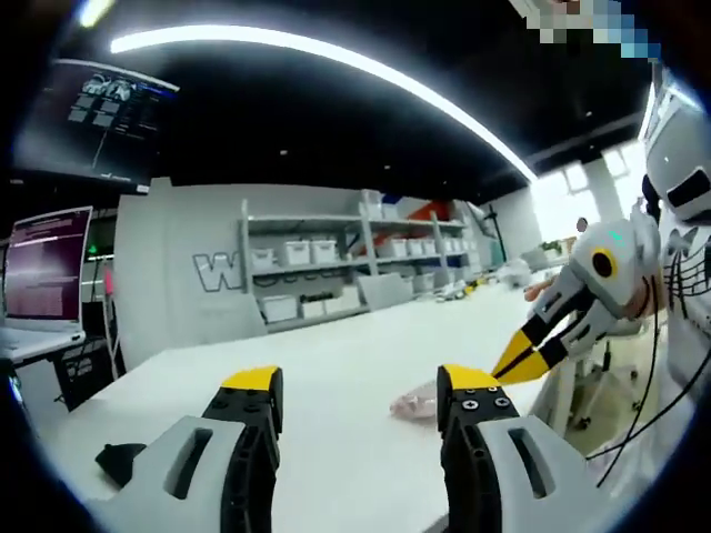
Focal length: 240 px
Find the depth of point (390, 285). Round it. Answer in a sentence.

I'd estimate 181 centimetres.

Tell me the distance between point (512, 389) and point (320, 331). Round it. Answer in a sentence.

I get 92 centimetres.

How far is point (280, 349) from where the picture was taken? Round it. Tell me briefly.

Depth: 72 centimetres.

What's the z-distance of point (320, 331) from the camera? Round it. Tell me briefly.

Roughly 104 centimetres from the viewpoint.

